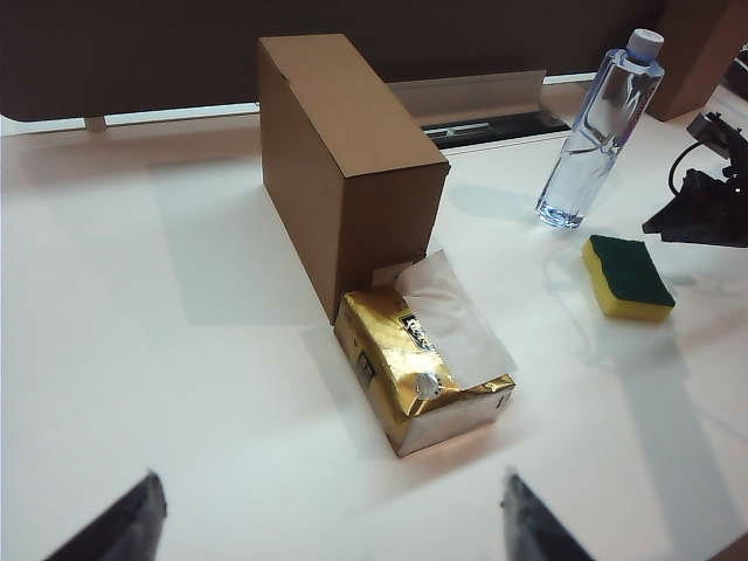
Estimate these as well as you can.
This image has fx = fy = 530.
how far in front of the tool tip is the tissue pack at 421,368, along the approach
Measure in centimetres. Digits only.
26.4
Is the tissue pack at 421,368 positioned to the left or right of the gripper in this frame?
right
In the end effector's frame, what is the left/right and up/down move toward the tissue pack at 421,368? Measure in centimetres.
right: 3.6, then down: 18.0
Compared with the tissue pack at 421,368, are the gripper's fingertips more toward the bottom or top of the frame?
bottom
